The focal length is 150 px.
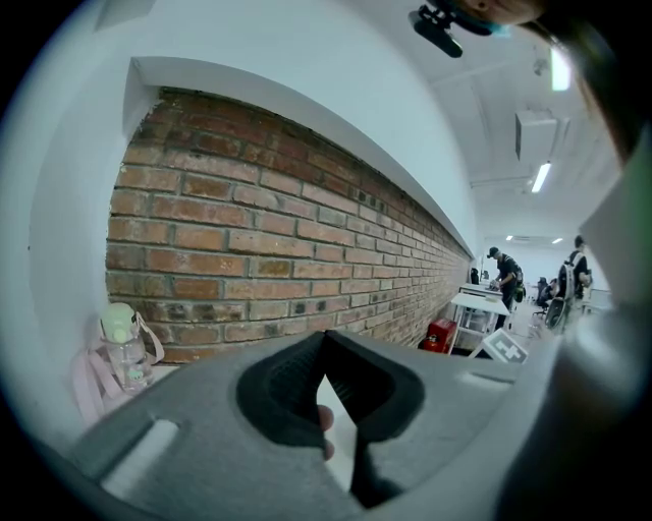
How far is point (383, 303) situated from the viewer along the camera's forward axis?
0.705 metres

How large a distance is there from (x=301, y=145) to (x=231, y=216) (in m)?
0.294

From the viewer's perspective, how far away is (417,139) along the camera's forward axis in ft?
1.780

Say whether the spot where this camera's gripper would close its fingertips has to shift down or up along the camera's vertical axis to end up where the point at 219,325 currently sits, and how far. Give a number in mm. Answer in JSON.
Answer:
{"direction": "down", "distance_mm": 112}

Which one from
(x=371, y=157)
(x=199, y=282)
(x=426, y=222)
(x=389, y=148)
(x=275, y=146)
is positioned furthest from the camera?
(x=426, y=222)

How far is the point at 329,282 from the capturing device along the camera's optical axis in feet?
1.649

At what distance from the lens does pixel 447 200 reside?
856mm

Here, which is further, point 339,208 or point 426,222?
point 426,222

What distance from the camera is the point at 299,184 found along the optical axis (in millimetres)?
412

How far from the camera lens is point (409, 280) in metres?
0.856

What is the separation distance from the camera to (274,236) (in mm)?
387

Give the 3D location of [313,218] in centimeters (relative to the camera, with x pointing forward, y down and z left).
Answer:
(44.9, -11.8, 3.7)

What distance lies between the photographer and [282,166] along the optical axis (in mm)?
378

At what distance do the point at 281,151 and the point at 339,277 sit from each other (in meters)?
0.433

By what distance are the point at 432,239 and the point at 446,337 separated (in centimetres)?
92.5

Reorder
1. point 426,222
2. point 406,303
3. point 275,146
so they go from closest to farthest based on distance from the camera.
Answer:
1. point 275,146
2. point 406,303
3. point 426,222

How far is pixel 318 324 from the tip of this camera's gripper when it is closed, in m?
0.414

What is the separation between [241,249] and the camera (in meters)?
0.340

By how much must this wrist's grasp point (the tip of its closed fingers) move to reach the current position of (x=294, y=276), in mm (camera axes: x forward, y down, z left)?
(318, 0, 95)

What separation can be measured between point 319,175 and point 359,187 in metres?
0.180

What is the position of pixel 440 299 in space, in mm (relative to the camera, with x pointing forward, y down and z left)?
(1420, 461, -1254)

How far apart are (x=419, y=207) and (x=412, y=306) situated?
66.3cm

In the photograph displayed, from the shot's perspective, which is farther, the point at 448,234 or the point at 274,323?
the point at 448,234

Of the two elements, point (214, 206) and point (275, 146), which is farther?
point (275, 146)

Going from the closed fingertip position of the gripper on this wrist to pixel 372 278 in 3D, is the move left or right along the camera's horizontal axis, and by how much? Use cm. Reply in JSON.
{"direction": "right", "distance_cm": 19.1}

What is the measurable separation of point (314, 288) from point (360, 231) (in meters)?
0.275

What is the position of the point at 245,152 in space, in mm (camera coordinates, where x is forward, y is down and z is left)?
(316, -266, 203)
